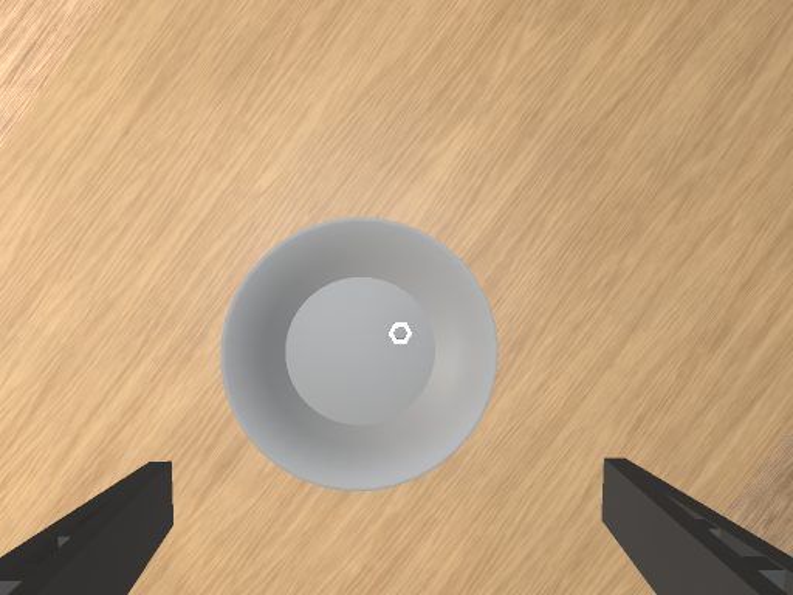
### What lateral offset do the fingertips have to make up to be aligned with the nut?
0.012 m right

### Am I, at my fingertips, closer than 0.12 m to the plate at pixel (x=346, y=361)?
no

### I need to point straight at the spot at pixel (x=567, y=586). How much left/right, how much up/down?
0.129 m right; 0.192 m down

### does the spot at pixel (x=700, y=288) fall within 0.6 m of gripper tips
yes

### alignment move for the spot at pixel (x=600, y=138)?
0.144 m right; 0.113 m up

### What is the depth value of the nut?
0.386 m

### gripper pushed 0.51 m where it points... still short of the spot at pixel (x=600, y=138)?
no

